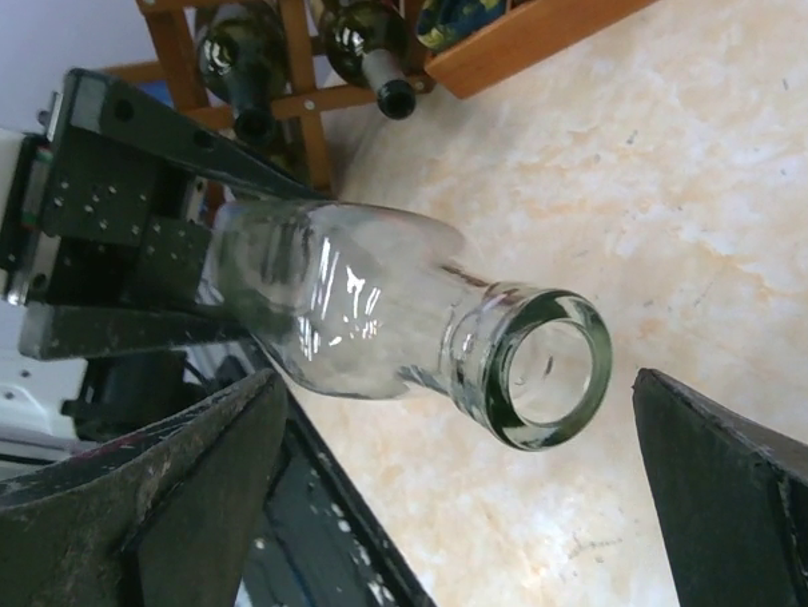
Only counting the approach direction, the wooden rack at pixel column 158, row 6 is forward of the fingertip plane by 37.0 centimeters.
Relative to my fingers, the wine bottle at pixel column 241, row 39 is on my left.
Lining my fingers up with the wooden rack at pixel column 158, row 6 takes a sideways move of 23.6 centimeters to the left.
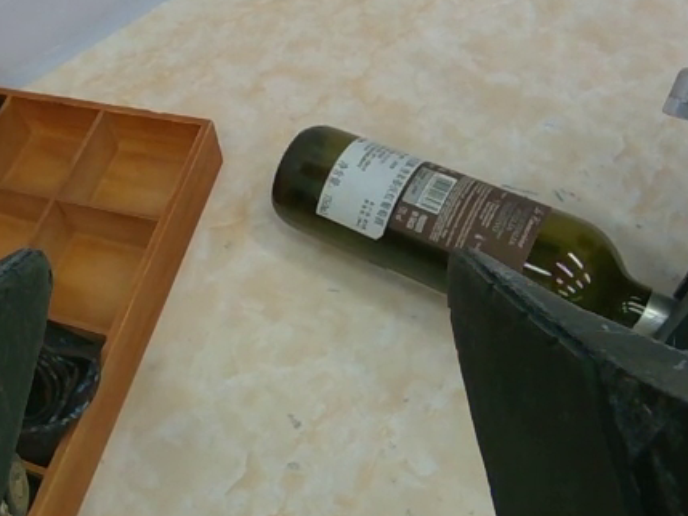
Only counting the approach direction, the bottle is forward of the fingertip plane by 17.7 centimeters.
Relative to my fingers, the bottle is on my right.
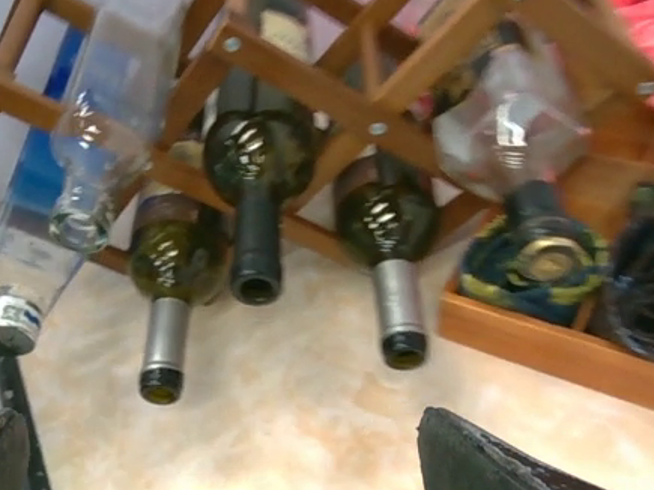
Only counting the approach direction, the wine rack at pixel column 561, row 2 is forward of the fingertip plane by 27.1 centimeters.
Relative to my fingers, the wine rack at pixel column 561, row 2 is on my right.
